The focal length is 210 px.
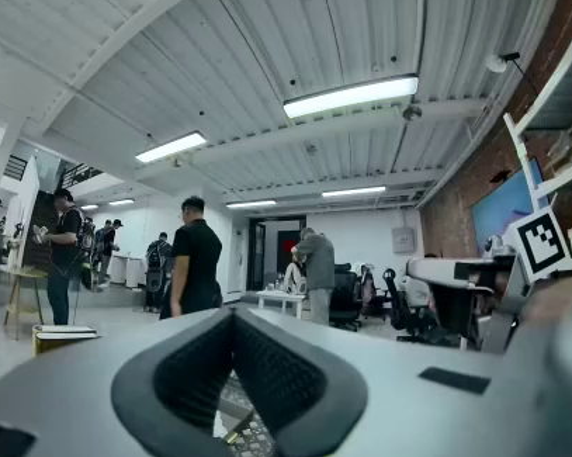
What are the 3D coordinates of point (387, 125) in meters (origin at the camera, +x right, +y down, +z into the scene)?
(1.301, -1.217, 2.449)

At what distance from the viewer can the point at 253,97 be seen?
6.875 ft

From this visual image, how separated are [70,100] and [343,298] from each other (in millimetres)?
4766

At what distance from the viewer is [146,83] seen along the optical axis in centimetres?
161.8

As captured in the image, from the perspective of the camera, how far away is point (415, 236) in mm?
5602

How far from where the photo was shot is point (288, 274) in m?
2.736

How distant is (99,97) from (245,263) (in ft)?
16.184

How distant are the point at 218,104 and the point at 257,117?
0.531 meters

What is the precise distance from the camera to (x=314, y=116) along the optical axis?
2498 mm

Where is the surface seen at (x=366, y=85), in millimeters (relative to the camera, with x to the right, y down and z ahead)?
(734, -1169, 1581)

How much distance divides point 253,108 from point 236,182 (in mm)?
2328

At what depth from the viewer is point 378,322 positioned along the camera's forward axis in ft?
14.105

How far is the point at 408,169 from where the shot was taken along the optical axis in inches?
164.93

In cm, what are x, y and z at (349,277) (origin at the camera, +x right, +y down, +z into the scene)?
(99.3, 76.5, 337.7)

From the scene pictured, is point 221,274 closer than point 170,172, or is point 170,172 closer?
point 170,172

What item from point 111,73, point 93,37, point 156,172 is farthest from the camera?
point 156,172

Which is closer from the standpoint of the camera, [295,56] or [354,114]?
[295,56]

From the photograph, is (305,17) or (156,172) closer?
(305,17)

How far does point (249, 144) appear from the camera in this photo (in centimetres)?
281.1

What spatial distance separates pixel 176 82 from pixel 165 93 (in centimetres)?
23.9

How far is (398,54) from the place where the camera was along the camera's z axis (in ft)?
5.225

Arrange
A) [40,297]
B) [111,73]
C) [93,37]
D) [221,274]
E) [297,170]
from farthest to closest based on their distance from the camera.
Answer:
[221,274] > [297,170] > [40,297] > [111,73] > [93,37]

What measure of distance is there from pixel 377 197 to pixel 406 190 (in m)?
0.718
